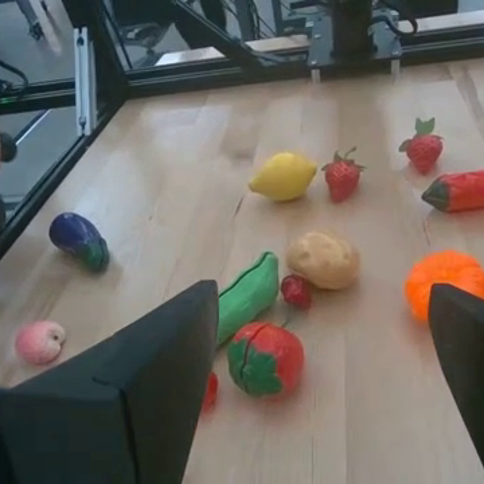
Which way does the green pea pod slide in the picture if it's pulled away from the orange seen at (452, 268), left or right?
left
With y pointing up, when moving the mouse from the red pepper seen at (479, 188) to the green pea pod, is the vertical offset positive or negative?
negative
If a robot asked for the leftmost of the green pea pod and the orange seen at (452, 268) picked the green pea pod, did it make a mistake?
no
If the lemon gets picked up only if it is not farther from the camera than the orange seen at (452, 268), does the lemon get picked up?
no
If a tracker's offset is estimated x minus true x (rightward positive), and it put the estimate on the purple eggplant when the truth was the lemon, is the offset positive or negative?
negative
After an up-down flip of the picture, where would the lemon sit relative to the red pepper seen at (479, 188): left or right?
left
